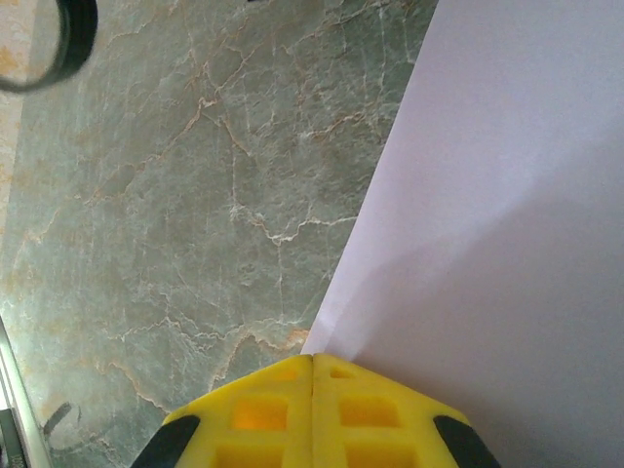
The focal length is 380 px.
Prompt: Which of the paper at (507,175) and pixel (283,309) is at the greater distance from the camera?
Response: pixel (283,309)

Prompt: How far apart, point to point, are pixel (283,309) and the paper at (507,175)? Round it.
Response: roughly 7 centimeters

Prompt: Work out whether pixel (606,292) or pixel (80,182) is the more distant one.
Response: pixel (80,182)

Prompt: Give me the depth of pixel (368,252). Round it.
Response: roughly 9 centimeters

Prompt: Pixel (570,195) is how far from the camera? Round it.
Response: roughly 6 centimeters

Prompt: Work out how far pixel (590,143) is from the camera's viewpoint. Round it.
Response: roughly 6 centimeters

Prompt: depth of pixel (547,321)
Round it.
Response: roughly 7 centimeters

